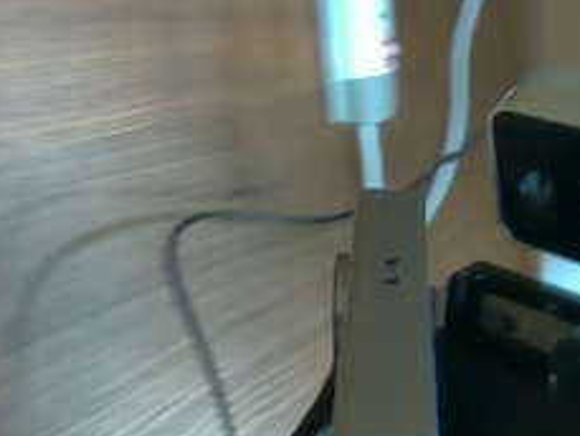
Would you say the spot at pixel (297,72) sits under 20 cm away from the camera? (yes/no)
no
More than 82 cm between the camera and the spot at pixel (11,72)? (yes/no)
no
How far away does the spot at pixel (262,244) sit from the point where this was shot (centimeters)?
52 cm
Need the closer of the spot at pixel (120,140) and the spot at pixel (411,135) to the camera.
the spot at pixel (120,140)
